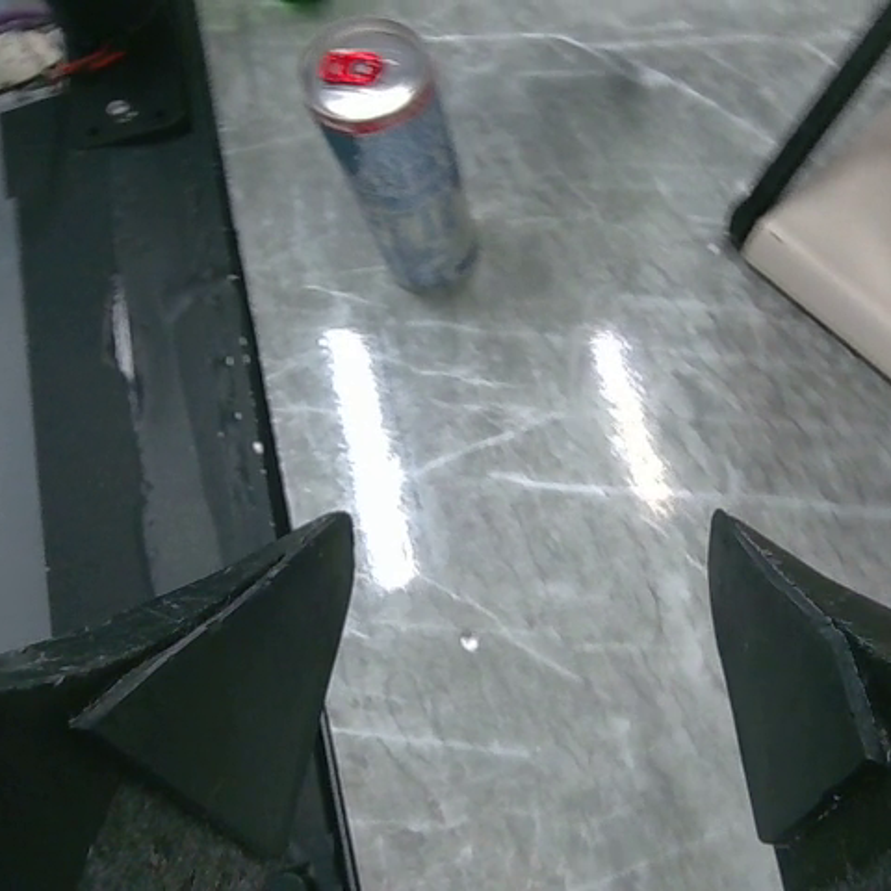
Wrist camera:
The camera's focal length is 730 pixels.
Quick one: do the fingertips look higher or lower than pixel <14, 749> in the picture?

In the picture, the fingertips appear higher than pixel <14, 749>.

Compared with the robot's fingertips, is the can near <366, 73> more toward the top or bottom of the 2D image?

The can near <366, 73> is closer to the top edge than the robot's fingertips.

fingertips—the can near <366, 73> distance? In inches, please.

8.7 in away.

